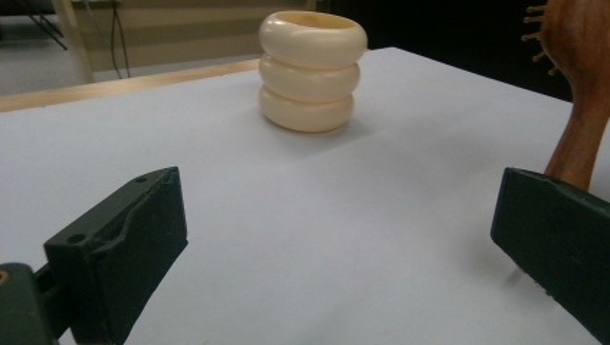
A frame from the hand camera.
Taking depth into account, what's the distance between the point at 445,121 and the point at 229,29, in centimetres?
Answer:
141.7
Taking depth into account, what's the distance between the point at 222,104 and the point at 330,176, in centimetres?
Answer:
17.1
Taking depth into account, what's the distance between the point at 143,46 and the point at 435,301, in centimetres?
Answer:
157.1
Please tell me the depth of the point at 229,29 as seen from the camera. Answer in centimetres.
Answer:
152.3
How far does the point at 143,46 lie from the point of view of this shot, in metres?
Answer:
1.377
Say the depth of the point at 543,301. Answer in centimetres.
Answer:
18.6
